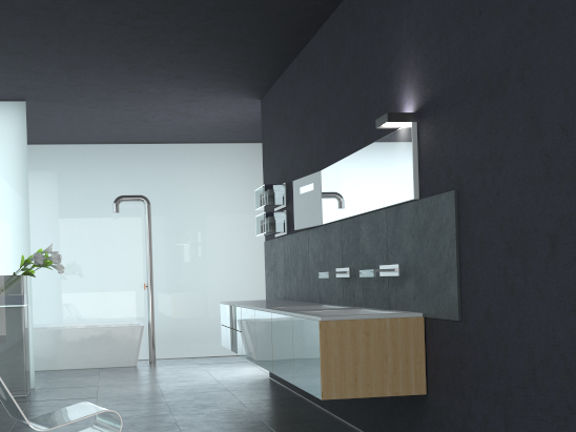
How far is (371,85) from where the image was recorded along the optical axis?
24.8ft

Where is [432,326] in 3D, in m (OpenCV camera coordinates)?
(0.97, 0.74, 6.22)

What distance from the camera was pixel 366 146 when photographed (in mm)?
7606

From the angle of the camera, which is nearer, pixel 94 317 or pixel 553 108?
pixel 553 108

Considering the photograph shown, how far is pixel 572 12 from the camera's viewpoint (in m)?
4.37

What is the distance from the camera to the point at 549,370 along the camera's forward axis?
4.58 metres

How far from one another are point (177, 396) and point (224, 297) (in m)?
5.65

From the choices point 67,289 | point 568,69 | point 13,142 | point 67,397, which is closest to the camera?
point 568,69

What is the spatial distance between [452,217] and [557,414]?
164 cm

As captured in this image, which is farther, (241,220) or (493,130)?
(241,220)

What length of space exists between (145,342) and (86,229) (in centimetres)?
220

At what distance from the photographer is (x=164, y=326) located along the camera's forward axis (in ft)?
53.0

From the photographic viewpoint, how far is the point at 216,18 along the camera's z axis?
8.81 meters

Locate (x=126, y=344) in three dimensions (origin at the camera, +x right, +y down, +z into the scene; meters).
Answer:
(-2.60, 2.07, 14.86)

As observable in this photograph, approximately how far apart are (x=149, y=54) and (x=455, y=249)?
5346 mm

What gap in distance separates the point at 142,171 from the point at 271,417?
26.9 feet

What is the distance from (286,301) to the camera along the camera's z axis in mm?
10783

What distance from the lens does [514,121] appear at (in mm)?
4970

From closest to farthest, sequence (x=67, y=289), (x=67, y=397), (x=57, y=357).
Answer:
1. (x=67, y=397)
2. (x=57, y=357)
3. (x=67, y=289)

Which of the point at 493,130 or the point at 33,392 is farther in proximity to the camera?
the point at 33,392

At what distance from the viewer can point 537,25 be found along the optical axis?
4.71 m

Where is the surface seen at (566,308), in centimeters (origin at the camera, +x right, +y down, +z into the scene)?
(131, 44, 442)

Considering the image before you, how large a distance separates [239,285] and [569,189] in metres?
12.3
